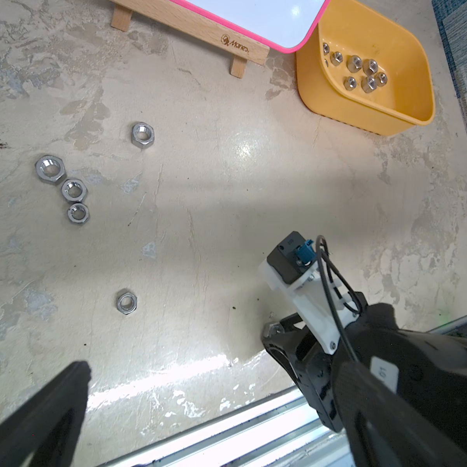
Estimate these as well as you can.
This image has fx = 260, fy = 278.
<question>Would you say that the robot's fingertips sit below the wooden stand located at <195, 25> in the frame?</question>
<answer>Yes.</answer>
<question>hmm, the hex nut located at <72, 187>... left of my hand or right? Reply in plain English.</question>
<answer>Compared with the jaws, the hex nut located at <72, 187> is off to the left.</answer>
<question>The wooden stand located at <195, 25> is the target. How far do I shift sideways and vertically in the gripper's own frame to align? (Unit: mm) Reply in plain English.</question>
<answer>To line the gripper up with the wooden stand located at <195, 25> in its own frame, it should move 25 millimetres to the left and 143 millimetres up.</answer>
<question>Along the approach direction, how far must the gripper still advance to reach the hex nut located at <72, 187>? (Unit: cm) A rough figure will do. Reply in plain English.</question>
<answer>In the pointing direction, the distance still to close between the jaws and the hex nut located at <72, 187> is 19 centimetres.</answer>
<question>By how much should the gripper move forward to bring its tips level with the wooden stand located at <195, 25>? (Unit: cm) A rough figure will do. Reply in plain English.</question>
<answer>The approach-axis offset between the TCP and the wooden stand located at <195, 25> is 29 centimetres.</answer>
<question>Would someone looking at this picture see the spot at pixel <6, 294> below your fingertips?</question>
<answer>No.</answer>
